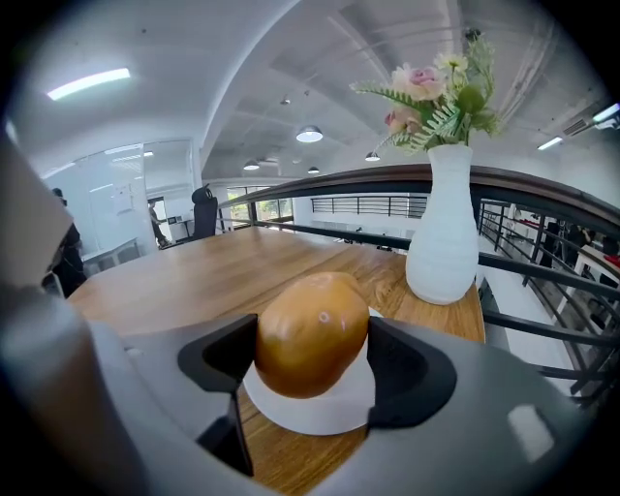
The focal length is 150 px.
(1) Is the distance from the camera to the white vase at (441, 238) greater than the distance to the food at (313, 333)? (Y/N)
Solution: Y
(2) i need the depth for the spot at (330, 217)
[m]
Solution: 6.901 m
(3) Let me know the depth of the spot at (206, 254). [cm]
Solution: 46.1 cm
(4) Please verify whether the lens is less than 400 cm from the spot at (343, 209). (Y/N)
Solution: N
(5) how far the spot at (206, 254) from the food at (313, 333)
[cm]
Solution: 54.9 cm
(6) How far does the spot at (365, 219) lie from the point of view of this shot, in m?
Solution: 5.870 m
